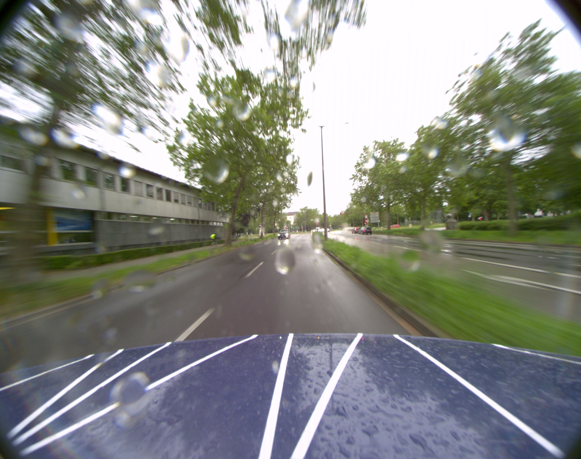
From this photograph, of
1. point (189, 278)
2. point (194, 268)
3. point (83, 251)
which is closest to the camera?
point (189, 278)

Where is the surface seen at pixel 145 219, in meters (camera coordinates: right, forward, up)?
(-18.58, 25.91, 1.58)

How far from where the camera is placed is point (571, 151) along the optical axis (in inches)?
551

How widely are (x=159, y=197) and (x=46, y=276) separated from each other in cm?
2380

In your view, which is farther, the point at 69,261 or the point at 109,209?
the point at 109,209

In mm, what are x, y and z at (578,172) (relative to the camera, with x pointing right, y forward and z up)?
(19681, 13986, 4078)

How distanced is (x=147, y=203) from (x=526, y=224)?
40915 mm

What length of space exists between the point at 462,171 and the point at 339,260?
19.6m

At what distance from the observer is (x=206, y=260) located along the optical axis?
11895 mm

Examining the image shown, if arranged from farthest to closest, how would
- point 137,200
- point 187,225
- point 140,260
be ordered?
1. point 187,225
2. point 137,200
3. point 140,260

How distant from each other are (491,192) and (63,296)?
5208 cm

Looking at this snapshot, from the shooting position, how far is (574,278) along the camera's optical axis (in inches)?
215

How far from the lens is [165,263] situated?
34.9ft

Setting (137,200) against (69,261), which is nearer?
(69,261)

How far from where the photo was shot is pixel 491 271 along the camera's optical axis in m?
6.63

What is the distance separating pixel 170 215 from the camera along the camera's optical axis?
83.3 feet

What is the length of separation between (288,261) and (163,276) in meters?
5.50

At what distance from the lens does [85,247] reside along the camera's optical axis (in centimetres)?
1613

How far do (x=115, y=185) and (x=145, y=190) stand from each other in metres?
3.33

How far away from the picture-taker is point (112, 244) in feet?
60.2

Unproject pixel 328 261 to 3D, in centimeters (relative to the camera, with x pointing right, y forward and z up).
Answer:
(185, 1011, -148)

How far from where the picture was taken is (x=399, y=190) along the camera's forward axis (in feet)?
99.2
